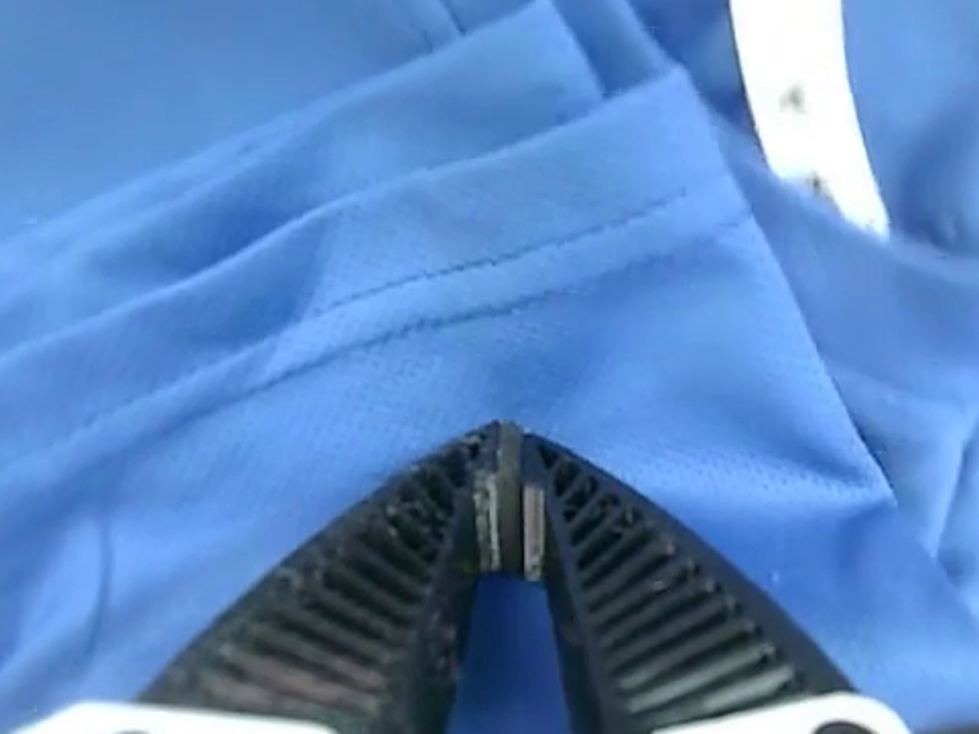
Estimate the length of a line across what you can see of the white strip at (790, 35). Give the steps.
Actual size ~ 1.4 cm
Endpoints: (736, 43), (842, 29)
Apparent size = sqrt((842 - 736)**2 + (43 - 29)**2) = 107 px
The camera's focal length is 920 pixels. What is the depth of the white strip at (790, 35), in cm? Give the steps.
Distance = focal length * actual size / apparent size = 920 * 1.4 / 107 = 12.0 cm
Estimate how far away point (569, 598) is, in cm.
9.7
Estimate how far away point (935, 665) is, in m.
0.122
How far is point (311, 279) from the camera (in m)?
0.123
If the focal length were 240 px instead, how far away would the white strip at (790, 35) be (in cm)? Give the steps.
Distance = focal length * actual size / apparent size = 240 * 1.4 / 107 = 3.1 cm
